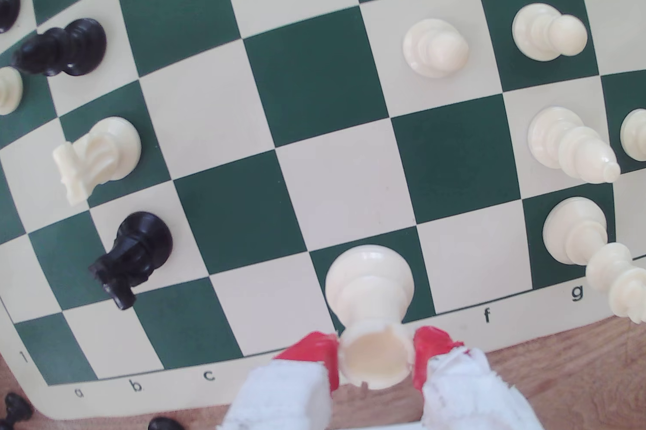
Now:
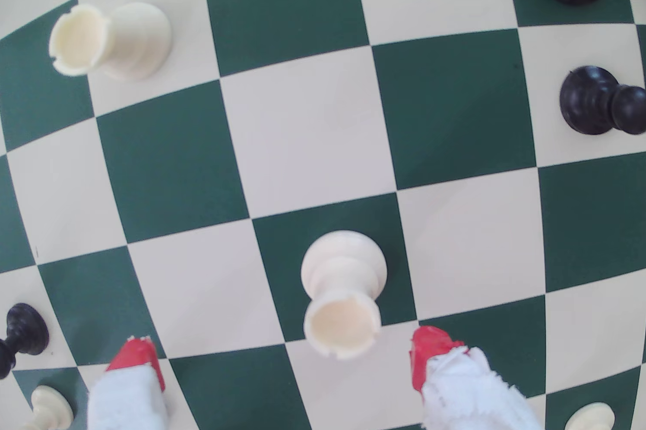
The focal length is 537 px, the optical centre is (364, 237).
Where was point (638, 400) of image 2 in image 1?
[588, 19]
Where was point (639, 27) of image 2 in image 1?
out of view
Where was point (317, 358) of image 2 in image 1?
out of view
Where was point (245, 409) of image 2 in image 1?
[175, 19]
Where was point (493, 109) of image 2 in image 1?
out of view
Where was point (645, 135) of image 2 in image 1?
out of view
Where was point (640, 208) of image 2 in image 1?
out of view
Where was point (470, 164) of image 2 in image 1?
out of view
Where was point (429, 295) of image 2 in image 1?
out of view
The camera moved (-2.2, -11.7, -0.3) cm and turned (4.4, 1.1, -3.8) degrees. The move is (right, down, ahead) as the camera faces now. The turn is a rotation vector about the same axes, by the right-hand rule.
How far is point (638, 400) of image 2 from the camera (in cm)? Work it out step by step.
Match in image 1: (588, 19)
Lens distortion: too large to triangulate
Depth ≈ 16.1 cm
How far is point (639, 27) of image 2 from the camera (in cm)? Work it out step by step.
Match in image 1: out of view, so can't triangulate
Depth ≈ 11.8 cm
